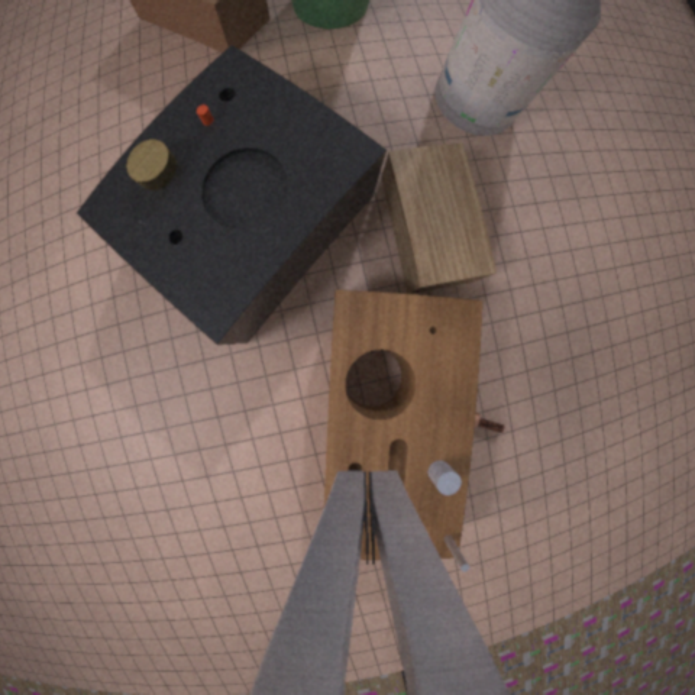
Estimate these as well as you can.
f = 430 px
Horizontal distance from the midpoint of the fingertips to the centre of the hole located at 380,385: 0.030 meters
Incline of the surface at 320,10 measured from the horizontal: 83°
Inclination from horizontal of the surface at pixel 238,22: 90°
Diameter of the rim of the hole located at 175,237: 0.008 meters
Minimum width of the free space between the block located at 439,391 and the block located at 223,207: 0.024 meters
